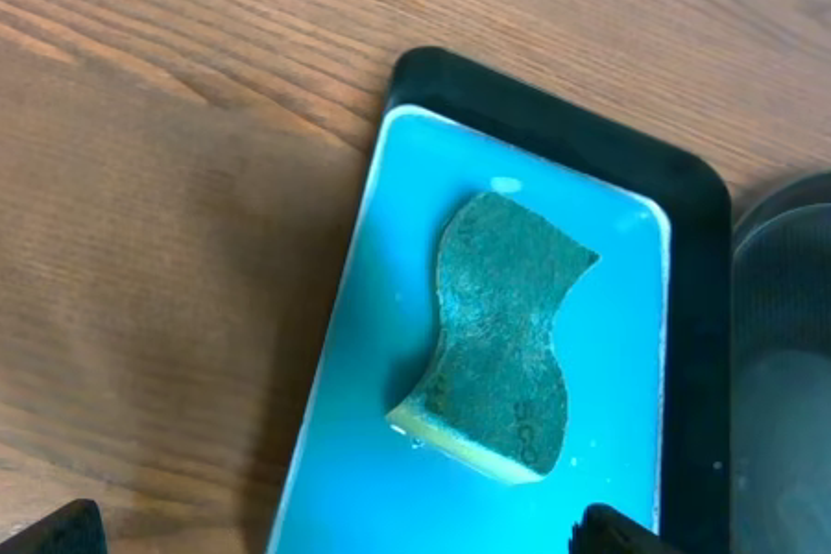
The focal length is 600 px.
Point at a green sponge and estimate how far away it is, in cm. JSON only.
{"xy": [481, 410], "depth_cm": 23.8}
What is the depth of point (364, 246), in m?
0.278
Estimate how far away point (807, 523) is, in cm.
29.7
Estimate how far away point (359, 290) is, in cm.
27.0
